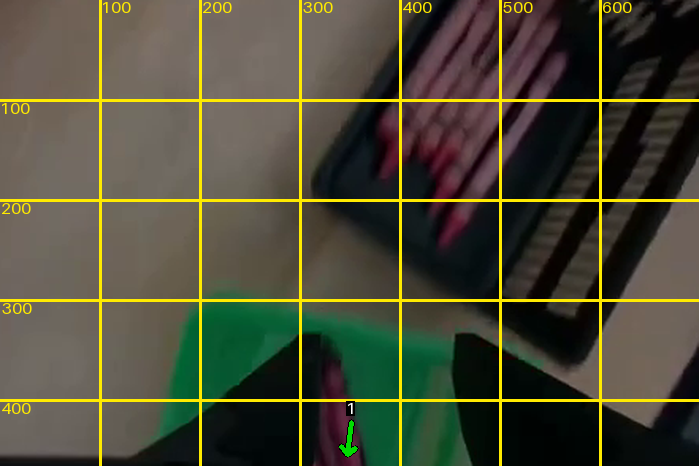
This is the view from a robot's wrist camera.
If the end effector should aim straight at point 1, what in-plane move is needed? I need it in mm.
left: 9 mm, down: 81 mm
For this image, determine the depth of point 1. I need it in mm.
200 mm
